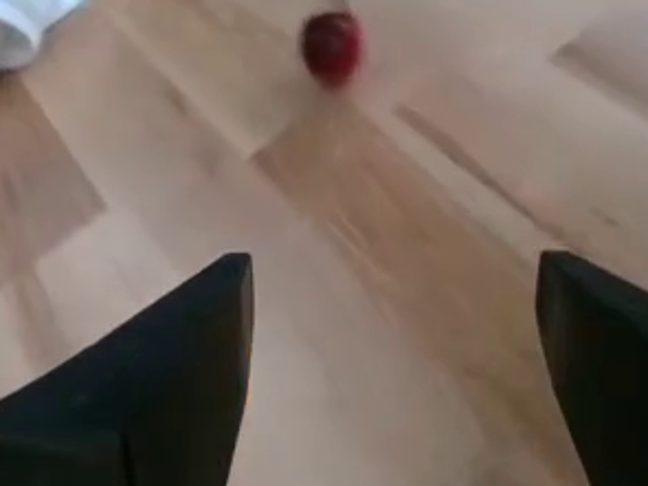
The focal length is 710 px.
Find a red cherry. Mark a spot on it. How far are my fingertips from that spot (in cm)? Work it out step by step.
Where the fingertips would meet: pixel (406, 279), depth ~ 10.9 cm
Red cherry: pixel (330, 40), depth ~ 23.0 cm
Ahead = object depth - fingertip depth = 23.0 - 10.9 = 12.1 cm
Right of the fingertips ~ -1.3 cm
Down from the fingertips ~ -5.6 cm
Straight-line distance = sqrt(ahead**2 + right**2 + down**2) = sqrt(12.1**2 + (-1.3)**2 + (-5.6)**2) = 13.4 cm
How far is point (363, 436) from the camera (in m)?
0.168
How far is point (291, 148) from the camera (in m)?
0.231
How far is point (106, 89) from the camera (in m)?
0.273
